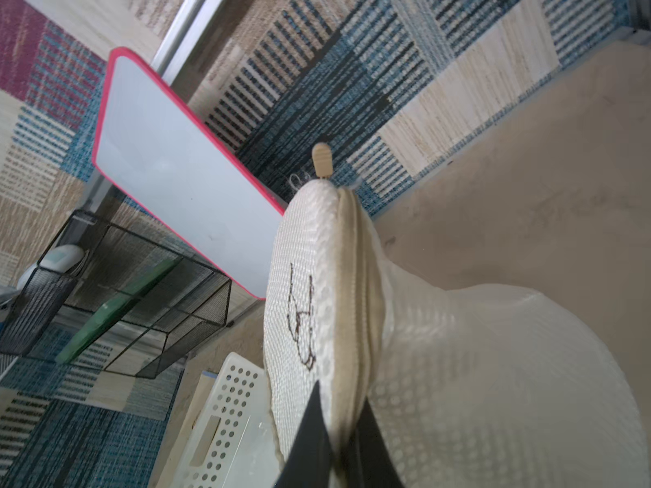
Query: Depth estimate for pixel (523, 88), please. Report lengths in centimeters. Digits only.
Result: 41.3
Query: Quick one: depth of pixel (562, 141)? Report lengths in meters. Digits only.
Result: 0.327
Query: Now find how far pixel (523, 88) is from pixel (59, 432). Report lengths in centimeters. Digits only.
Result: 112.2
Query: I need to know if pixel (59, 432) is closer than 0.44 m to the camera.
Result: no
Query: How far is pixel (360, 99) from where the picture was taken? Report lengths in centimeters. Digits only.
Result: 42.8
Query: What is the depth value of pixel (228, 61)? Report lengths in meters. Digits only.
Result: 0.394
